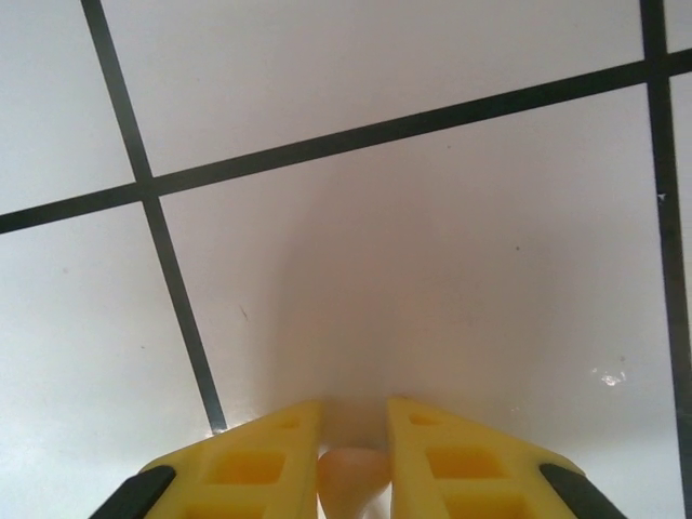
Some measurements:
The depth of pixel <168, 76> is 8.3 cm.
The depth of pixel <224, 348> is 9.4 cm.
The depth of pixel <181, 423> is 9.9 cm.
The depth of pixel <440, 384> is 9.1 cm.
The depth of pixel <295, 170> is 8.5 cm.
